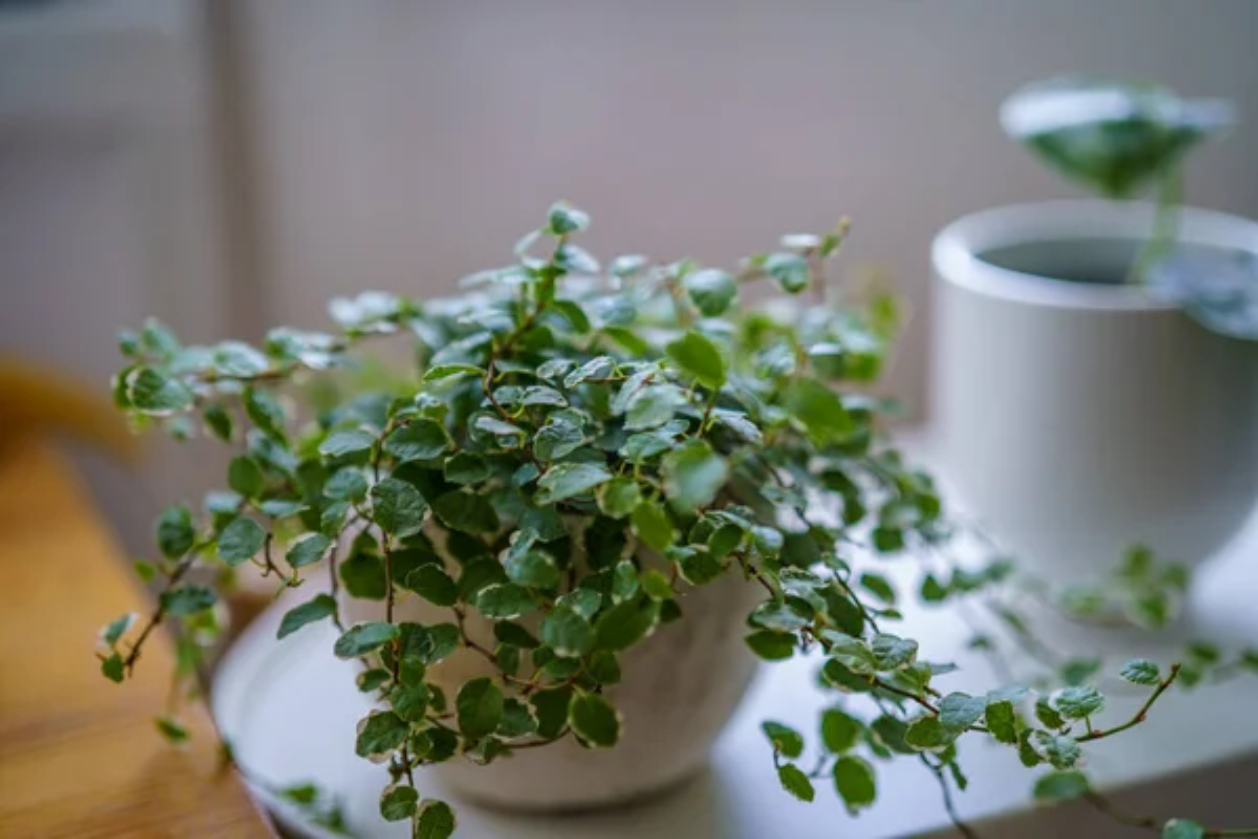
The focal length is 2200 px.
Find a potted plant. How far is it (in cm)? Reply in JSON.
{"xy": [1101, 340], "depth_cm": 74.1}
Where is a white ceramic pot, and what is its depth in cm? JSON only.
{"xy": [644, 697], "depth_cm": 63.4}
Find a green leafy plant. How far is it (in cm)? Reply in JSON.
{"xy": [1137, 166], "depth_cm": 76.8}
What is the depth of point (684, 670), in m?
0.635
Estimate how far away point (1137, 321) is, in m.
0.737
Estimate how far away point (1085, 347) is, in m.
0.743
